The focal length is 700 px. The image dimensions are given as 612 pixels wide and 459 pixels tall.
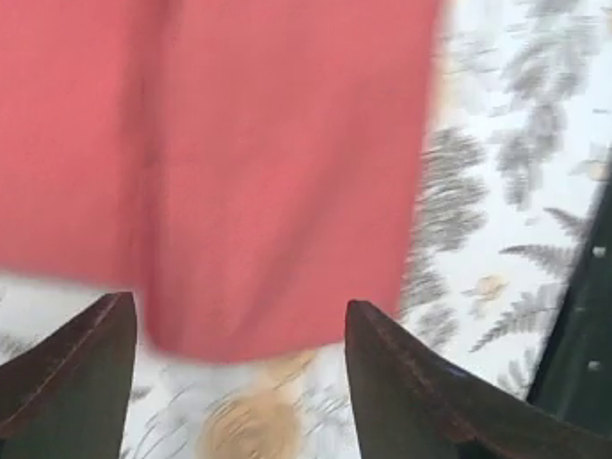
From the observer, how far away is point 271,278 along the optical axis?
23.2cm

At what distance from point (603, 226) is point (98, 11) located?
232 millimetres

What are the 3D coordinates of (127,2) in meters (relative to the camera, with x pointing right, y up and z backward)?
(-0.059, 0.075, -0.226)

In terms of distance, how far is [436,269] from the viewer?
28.8 cm

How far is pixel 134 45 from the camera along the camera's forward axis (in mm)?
229

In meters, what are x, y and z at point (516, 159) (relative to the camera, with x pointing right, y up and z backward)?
(0.087, 0.029, -0.298)

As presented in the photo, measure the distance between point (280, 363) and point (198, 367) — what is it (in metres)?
0.032

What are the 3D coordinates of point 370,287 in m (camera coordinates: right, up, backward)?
(0.023, -0.021, -0.257)

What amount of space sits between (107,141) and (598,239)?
218 mm

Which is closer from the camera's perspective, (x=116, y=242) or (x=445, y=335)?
(x=116, y=242)

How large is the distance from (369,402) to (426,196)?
0.559 feet

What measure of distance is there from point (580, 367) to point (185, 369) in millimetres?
180

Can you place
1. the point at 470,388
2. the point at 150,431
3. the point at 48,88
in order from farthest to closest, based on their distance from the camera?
1. the point at 150,431
2. the point at 48,88
3. the point at 470,388

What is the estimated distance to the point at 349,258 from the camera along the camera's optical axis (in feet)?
0.819

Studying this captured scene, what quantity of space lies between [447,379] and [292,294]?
142 millimetres

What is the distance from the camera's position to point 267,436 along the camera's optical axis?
0.874ft

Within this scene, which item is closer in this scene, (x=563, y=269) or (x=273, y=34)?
(x=273, y=34)

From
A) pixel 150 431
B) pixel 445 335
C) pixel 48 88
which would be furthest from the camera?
pixel 445 335

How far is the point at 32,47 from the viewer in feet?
0.711

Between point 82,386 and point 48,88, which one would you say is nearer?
point 82,386

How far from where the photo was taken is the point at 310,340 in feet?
0.817

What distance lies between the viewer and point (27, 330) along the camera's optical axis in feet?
0.753

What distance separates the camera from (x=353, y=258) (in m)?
0.250
